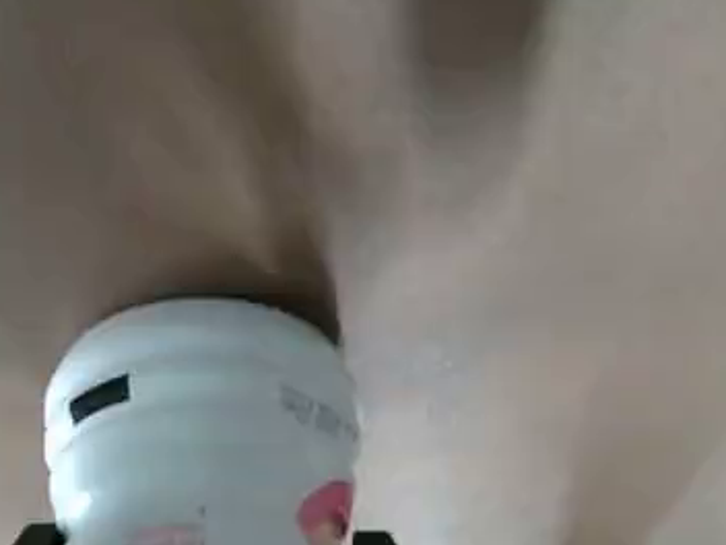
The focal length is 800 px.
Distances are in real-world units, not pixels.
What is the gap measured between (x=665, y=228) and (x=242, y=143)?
0.248 feet

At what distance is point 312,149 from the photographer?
11.8 centimetres

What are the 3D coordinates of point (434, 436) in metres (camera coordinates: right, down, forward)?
(0.017, 0.041, 0.203)

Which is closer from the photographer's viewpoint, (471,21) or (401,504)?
(471,21)

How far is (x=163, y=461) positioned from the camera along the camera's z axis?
0.119 metres

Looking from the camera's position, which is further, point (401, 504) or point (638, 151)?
point (401, 504)

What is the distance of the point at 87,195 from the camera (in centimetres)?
11.9

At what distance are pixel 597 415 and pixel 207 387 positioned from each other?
113mm

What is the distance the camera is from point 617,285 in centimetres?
15.7

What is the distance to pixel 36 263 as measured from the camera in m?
0.130

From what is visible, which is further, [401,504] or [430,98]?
[401,504]

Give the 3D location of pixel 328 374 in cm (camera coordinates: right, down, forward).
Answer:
(-0.6, 1.9, 14.6)

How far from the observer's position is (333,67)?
0.107 meters

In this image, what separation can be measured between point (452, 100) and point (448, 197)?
2.0 cm

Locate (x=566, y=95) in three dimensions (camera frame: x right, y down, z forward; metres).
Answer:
(0.028, -0.024, 0.117)

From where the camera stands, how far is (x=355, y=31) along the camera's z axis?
103mm

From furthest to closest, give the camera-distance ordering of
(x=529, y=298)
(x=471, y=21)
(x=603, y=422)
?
1. (x=603, y=422)
2. (x=529, y=298)
3. (x=471, y=21)

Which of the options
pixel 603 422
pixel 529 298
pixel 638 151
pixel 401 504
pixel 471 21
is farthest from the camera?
pixel 401 504

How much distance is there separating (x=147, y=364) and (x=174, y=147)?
3.8 centimetres

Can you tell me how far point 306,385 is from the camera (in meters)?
0.139

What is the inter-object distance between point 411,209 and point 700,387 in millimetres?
103

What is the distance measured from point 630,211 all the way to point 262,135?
6.4 cm

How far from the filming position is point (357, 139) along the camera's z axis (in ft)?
0.386
